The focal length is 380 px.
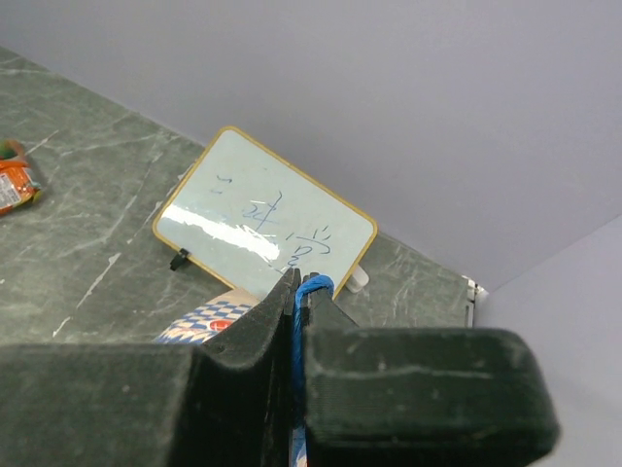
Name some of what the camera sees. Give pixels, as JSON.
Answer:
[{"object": "blue cord handle", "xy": [313, 285]}]

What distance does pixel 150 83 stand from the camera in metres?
0.684

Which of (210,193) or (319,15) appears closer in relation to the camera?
(319,15)

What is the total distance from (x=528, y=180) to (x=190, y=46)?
0.570 meters

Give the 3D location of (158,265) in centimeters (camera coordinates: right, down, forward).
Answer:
(-24.8, 5.3, 59.3)

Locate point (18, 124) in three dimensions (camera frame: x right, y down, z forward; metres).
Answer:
(-0.509, -0.181, 0.642)

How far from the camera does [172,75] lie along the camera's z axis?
2.151ft

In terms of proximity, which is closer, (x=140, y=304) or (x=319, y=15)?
(x=319, y=15)

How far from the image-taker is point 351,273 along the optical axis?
1.959ft

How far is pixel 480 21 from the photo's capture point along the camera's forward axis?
451 millimetres

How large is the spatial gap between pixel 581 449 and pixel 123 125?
0.864 m

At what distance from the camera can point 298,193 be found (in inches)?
23.80

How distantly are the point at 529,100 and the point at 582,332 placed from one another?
330mm

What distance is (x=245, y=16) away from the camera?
1.769ft

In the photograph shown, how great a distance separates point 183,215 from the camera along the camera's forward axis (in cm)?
59.1

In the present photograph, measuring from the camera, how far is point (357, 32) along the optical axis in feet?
1.665

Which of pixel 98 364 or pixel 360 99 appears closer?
pixel 98 364

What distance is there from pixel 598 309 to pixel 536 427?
0.619 m
